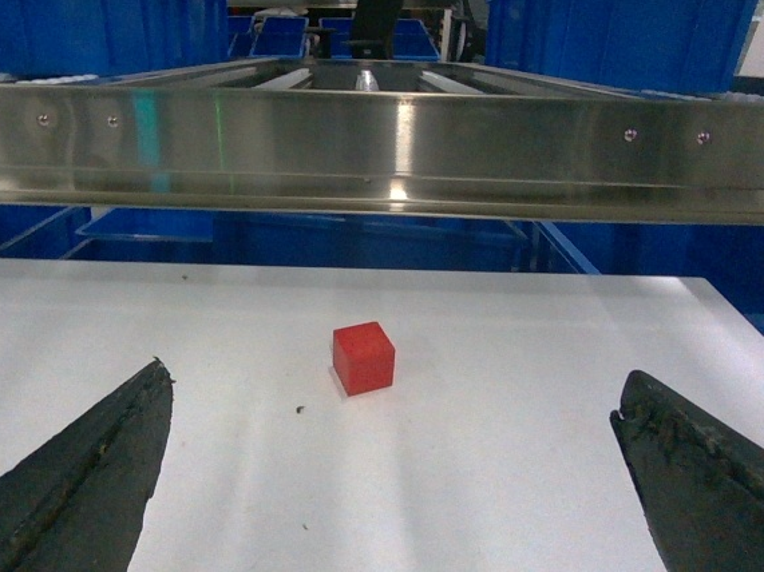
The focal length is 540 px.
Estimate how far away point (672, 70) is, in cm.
86.1
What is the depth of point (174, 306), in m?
0.466
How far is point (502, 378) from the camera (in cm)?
39.8
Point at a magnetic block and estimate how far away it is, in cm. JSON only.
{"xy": [364, 357], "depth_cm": 36.3}
